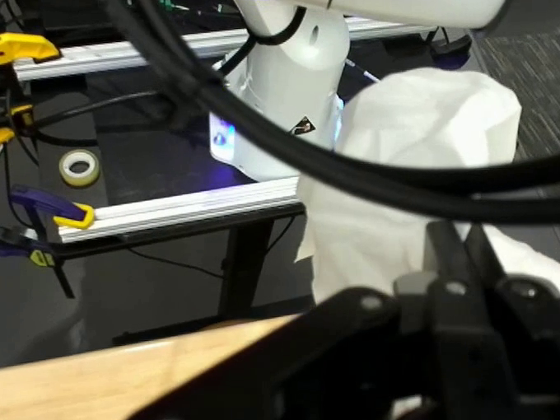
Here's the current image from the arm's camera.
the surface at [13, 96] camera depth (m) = 0.8
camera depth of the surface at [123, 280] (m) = 1.6
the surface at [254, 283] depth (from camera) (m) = 1.3
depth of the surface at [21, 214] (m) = 1.8
